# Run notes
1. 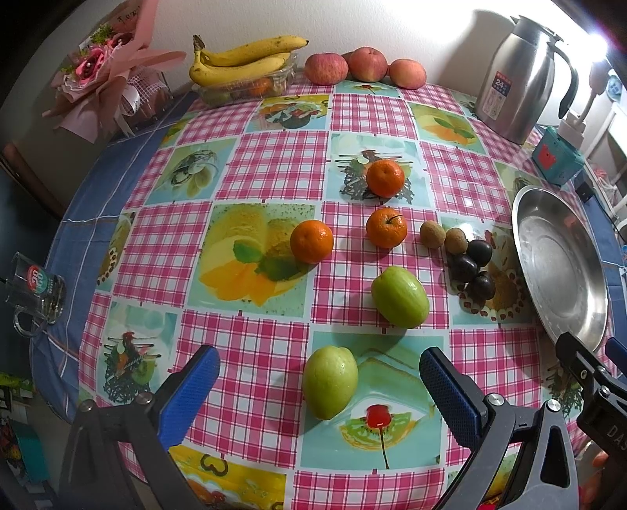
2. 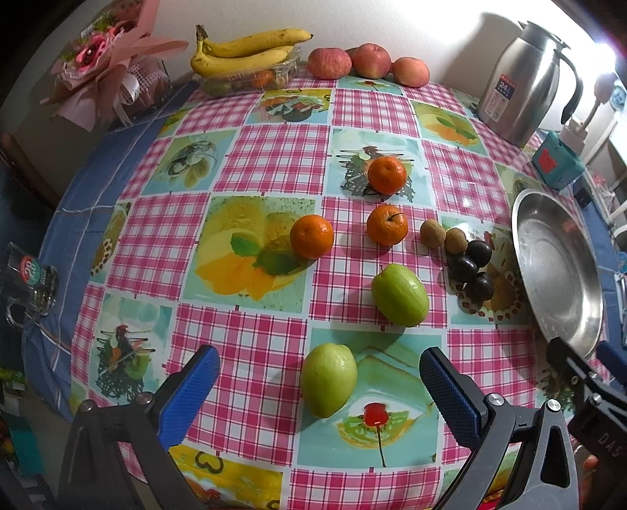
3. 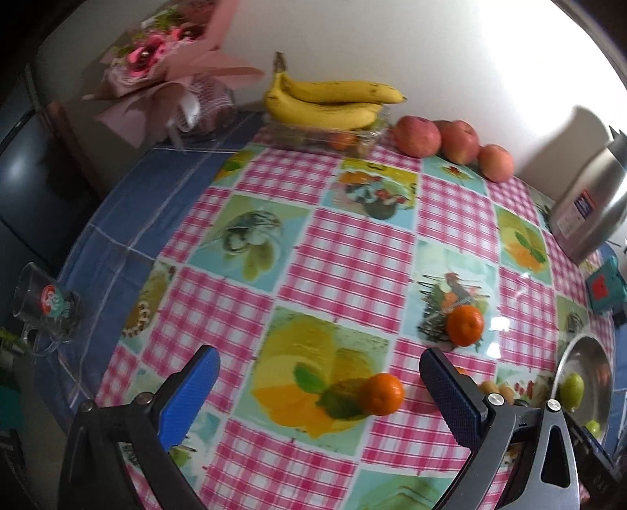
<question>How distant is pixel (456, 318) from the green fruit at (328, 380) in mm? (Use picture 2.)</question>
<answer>131 millimeters</answer>
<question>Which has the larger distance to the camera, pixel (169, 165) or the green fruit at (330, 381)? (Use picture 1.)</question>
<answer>pixel (169, 165)</answer>
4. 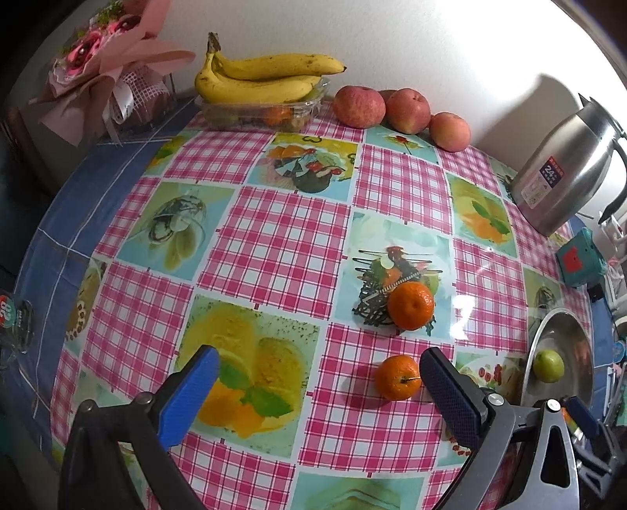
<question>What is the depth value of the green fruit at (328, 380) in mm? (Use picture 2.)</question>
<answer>144 millimeters</answer>
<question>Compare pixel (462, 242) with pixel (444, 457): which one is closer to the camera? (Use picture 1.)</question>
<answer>pixel (444, 457)</answer>
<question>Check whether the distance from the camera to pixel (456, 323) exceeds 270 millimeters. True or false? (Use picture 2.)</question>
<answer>false</answer>
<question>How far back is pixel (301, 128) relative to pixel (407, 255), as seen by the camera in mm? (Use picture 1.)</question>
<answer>71 millimeters</answer>
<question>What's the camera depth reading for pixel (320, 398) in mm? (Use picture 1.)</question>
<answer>143 millimeters</answer>
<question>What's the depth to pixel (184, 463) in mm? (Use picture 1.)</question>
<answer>143 millimeters</answer>
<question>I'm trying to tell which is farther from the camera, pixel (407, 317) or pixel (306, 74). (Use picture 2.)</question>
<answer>pixel (306, 74)</answer>
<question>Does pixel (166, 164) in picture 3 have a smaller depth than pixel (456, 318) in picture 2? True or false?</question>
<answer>false</answer>
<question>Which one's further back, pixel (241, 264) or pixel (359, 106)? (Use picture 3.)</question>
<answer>pixel (359, 106)</answer>
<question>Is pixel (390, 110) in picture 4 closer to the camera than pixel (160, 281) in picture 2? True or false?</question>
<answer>false</answer>
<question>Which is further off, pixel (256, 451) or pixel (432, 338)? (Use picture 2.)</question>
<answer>pixel (432, 338)</answer>
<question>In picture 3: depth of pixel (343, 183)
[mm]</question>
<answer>300 millimeters</answer>
